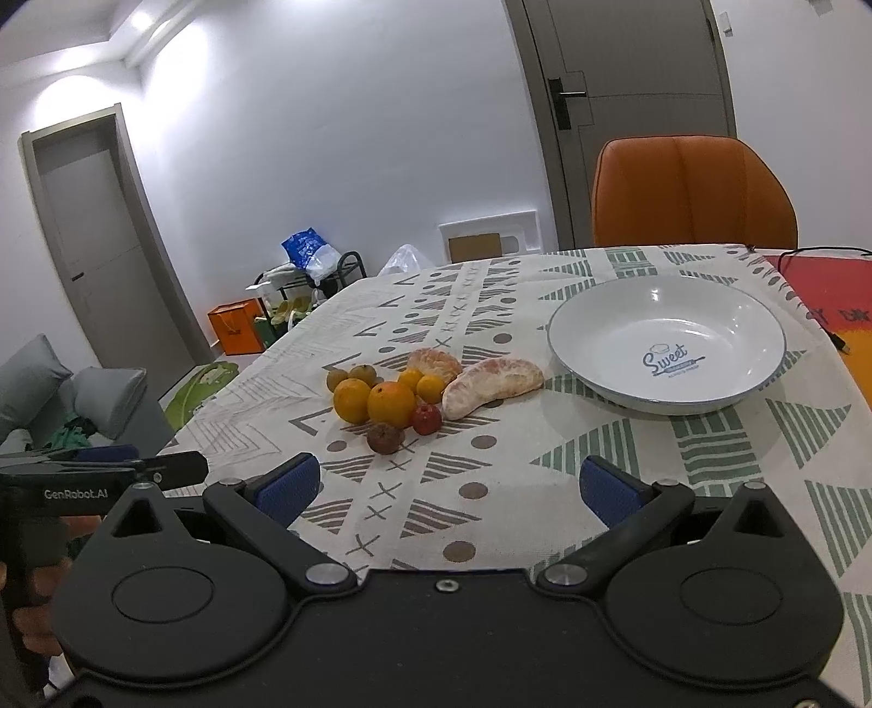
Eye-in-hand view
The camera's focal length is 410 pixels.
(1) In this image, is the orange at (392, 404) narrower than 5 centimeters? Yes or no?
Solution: Yes.
